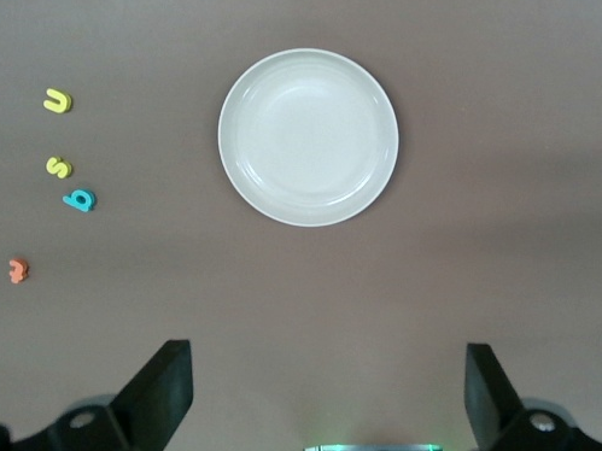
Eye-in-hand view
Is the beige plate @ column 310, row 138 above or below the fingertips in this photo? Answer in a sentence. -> The beige plate @ column 310, row 138 appears above the fingertips in the photo.
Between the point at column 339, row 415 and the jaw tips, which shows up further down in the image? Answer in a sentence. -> The point at column 339, row 415 is further down in the image.
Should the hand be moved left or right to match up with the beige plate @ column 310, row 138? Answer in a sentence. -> In the photo, the beige plate @ column 310, row 138 is found to the left of the gripper.
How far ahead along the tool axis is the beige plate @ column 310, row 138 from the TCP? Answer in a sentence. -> The remaining forward travel before the fingers are even with the beige plate @ column 310, row 138 is 38.2 cm.
